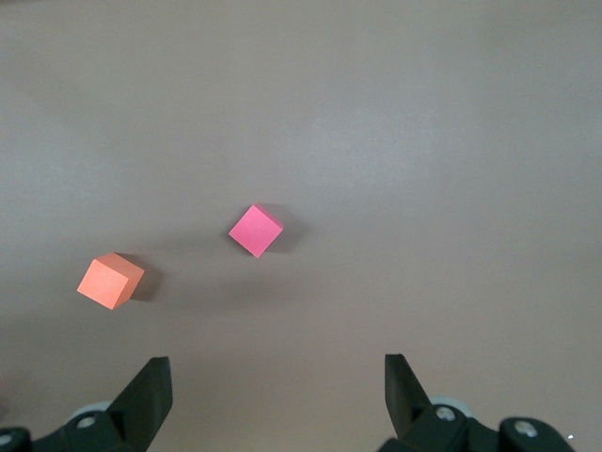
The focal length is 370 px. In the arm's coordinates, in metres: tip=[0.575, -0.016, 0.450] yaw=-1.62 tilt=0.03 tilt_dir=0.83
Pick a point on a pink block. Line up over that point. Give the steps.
Pink block: at (258, 228)
Spot straight below the gripper: (300, 235)
Gap right in the image ~ -0.063 m
Gap up in the image ~ 0.020 m
Image right, in the arm's axes = (cos(yaw), sin(yaw)) = (cos(-1.62), sin(-1.62)) = (-0.049, -0.999)
Image up, in the arm's axes = (-sin(yaw), cos(yaw)) = (0.999, -0.049)
Move = gap right * image right + gap up * image up = -0.063 * (-0.049, -0.999) + 0.020 * (0.999, -0.049) = (0.023, 0.062) m
New position = tip + move = (0.575, -0.016) + (0.023, 0.062) = (0.598, 0.046) m
Length of the move = sqrt(0.023**2 + 0.062**2) = 0.066 m
Lined up before the move (within 0.02 m)? 0.066 >= 0.02, so no
